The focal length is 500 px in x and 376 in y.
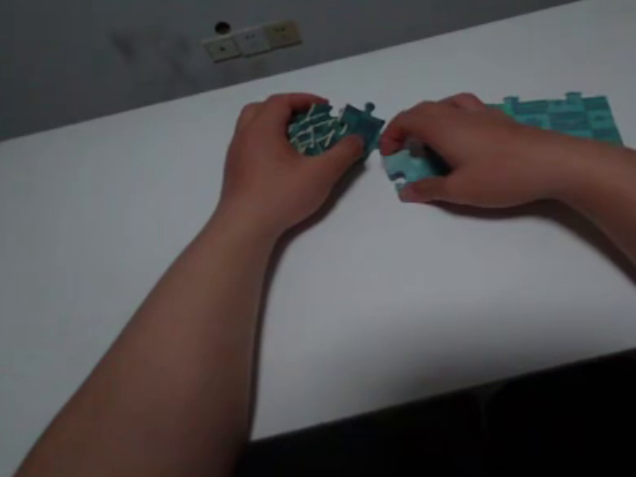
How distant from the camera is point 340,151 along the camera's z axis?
0.38 meters

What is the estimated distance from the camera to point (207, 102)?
0.55 meters

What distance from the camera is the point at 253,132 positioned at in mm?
358

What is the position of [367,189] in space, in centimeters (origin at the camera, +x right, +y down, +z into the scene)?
(4.1, -5.3, 39.9)

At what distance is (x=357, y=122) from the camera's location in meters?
0.38

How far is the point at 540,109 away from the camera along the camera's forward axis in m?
0.40

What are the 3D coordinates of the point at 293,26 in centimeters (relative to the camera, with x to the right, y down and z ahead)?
(-6.0, -71.4, 122.6)

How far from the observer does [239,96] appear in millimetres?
534

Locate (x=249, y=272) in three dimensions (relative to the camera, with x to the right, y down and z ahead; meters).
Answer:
(-0.042, 0.027, 0.331)

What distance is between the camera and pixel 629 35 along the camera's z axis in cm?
41.0

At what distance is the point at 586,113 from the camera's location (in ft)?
1.25

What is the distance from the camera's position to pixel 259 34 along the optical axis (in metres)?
1.24
